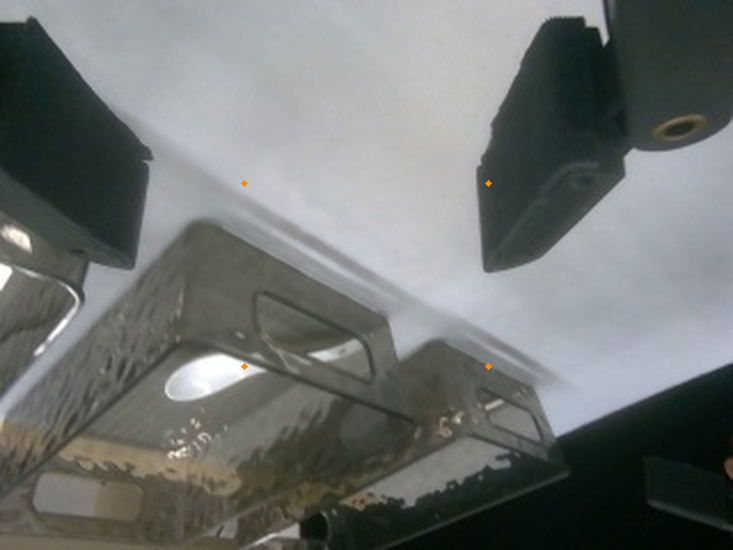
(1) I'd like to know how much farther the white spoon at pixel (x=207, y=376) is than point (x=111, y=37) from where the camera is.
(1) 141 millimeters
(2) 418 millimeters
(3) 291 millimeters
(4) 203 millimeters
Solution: 1
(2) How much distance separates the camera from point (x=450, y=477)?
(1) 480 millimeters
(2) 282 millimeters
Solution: 1
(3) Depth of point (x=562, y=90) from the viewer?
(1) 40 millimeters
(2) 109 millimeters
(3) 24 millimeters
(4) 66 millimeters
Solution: 4
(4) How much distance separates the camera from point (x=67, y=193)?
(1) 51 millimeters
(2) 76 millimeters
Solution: 2
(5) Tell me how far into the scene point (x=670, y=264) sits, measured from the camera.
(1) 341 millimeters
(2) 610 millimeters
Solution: 1
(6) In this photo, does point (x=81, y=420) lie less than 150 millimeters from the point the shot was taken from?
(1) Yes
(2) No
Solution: 2
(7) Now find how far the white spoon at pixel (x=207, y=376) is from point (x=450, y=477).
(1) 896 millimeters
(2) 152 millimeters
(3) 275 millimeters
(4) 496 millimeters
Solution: 3
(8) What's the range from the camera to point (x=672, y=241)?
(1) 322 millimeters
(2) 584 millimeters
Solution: 1
